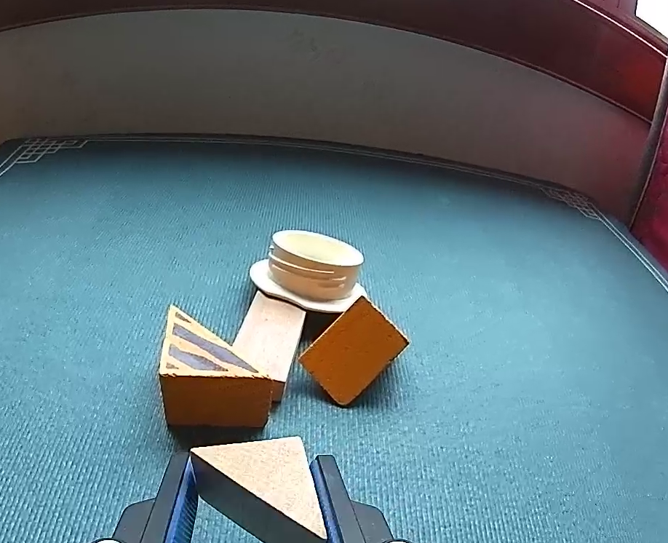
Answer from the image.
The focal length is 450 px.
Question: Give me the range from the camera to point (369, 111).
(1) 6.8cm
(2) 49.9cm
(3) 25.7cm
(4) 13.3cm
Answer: (2) 49.9cm

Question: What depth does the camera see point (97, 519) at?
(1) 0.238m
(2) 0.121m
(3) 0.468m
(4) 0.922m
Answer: (2) 0.121m

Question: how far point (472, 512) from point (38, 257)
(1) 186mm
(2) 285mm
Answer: (2) 285mm

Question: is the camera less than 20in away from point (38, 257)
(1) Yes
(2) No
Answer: (1) Yes

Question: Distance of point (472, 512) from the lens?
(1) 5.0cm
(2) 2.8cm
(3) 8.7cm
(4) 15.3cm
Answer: (4) 15.3cm

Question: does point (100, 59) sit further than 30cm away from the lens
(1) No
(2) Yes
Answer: (2) Yes

